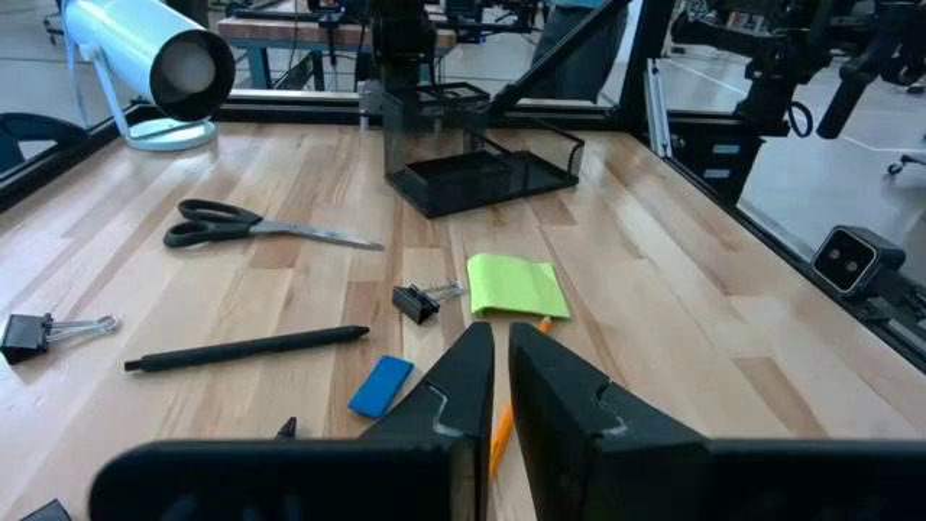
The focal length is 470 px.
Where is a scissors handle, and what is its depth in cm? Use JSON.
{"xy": [197, 209], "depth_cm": 43.3}
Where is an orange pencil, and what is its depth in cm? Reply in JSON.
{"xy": [502, 433], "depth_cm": 26.2}
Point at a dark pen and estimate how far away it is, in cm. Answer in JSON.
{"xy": [300, 340], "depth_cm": 30.6}
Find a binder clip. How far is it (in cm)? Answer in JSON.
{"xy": [34, 330], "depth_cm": 28.8}
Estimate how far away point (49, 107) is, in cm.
295.9
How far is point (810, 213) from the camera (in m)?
2.543
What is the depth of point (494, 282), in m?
0.374
